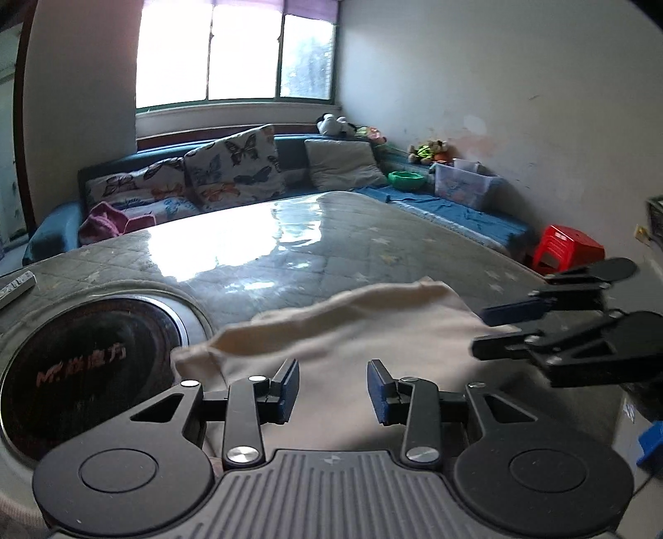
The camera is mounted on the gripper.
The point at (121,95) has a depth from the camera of 49 in.
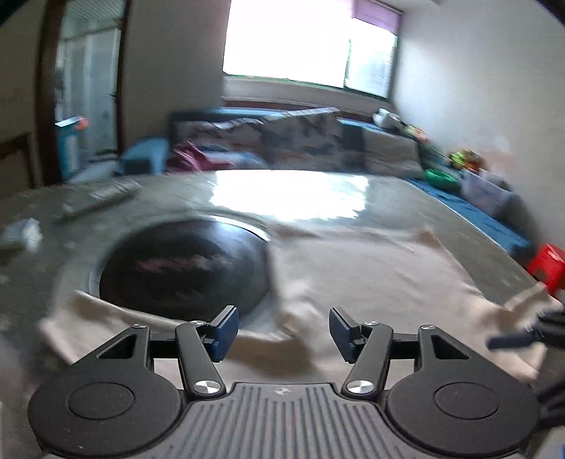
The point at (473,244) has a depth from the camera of 17 in.
